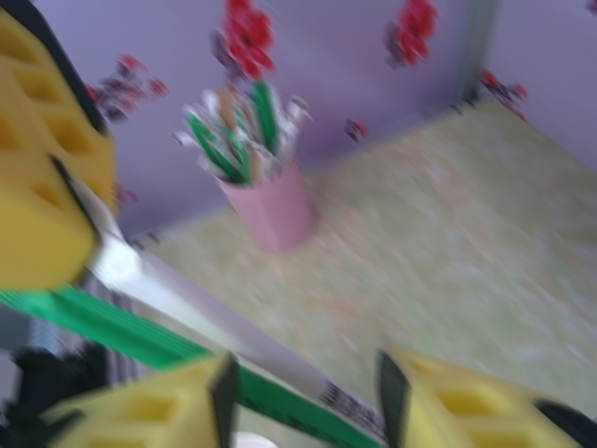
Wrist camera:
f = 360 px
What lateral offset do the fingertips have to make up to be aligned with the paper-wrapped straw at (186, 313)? My estimate is 0.027 meters to the left.
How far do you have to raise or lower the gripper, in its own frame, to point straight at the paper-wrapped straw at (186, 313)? Just 0.021 meters up.
